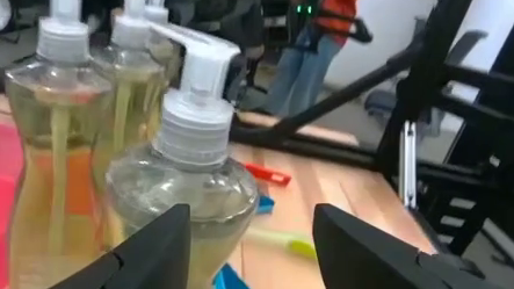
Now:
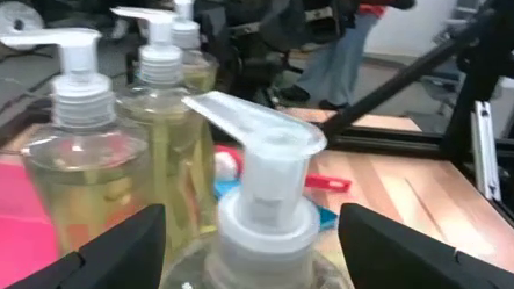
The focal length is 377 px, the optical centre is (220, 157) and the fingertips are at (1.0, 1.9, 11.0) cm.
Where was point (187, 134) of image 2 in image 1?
[146, 96]
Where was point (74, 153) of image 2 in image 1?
[52, 80]
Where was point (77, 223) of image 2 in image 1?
[43, 154]
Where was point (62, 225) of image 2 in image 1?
[29, 156]
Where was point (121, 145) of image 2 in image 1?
[91, 81]
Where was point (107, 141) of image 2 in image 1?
[80, 74]
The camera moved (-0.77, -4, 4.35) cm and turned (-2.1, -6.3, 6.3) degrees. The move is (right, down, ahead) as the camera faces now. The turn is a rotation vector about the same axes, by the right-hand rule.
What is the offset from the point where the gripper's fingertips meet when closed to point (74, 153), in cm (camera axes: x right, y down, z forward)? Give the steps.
In image 1: (52, 80)
Lens distortion: small
Corrected for the turn = (52, 80) rotated by (2.1, 6.3, -6.3) degrees = (91, 85)
Parallax in y = 85 - 153 = -68 px
Pixels from centre = 85 - 157 = -72 px
Depth = (focal length * move down - pixels from centre * move ahead) / parallax = (377 * (-4) - (-72) * 4.35) / (-68) = (-1508 - (-313.2)) / (-68) = -1194.8 / (-68) = 17.6 cm
Right of the camera = (x - centre x) * depth / focal length = (74 - 220) * 17.6 / 377 = -6.8 cm
Down from the camera = (y - centre y) * depth / focal length = (153 - 157) * 17.6 / 377 = -0.2 cm
From the fingertips = (right, down, depth) - fingertips = (-6.8, -0.2, 17.6) - (1.0, 1.9, 11.0) = (-7.8, -2.1, 6.6) cm
Between the fingers? no
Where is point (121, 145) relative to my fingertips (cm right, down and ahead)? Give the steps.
In image 1: (91, 81)
Lens distortion: small
Corrected for the turn = (91, 81) rotated by (2.1, 6.3, -6.3) degrees = (127, 81)
Parallax in y = 81 - 145 = -64 px
Pixels from centre = 81 - 157 = -76 px
Depth = (focal length * move down - pixels from centre * move ahead) / parallax = (377 * (-4) - (-76) * 4.35) / (-64) = (-1508 - (-330.6)) / (-64) = -1177.4 / (-64) = 18.4 cm
Right of the camera = (x - centre x) * depth / focal length = (121 - 220) * 18.4 / 377 = -4.8 cm
Down from the camera = (y - centre y) * depth / focal length = (145 - 157) * 18.4 / 377 = -0.6 cm
From the fingertips = (right, down, depth) - fingertips = (-4.8, -0.6, 18.4) - (1.0, 1.9, 11.0) = (-5.8, -2.5, 7.4) cm
Between the fingers? no
